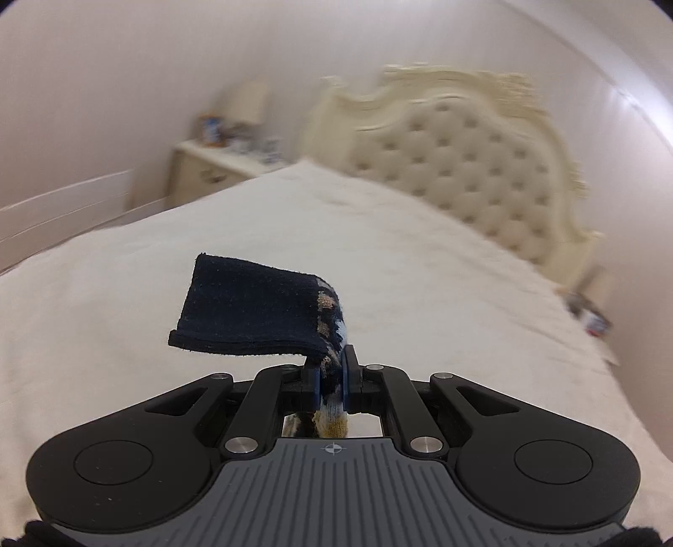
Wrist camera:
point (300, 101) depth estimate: 1.59 metres
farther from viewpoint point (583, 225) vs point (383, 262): point (583, 225)
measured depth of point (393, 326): 0.66 metres
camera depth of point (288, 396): 0.09 metres
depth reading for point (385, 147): 1.47 metres
